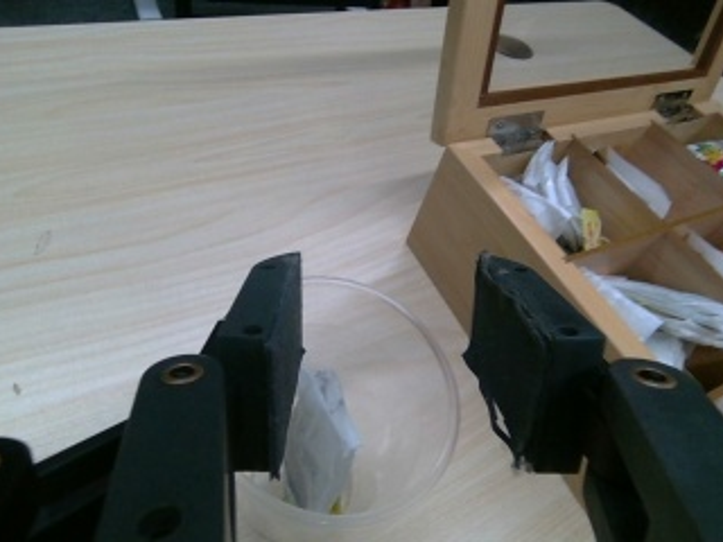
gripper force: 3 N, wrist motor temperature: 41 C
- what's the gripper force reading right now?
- 3 N
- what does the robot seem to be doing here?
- putting a tea bag in a cup
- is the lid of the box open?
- yes, it's open
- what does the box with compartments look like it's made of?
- wood
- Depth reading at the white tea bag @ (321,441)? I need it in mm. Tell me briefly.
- The estimated depth of the white tea bag @ (321,441) from the camera is 155 mm.
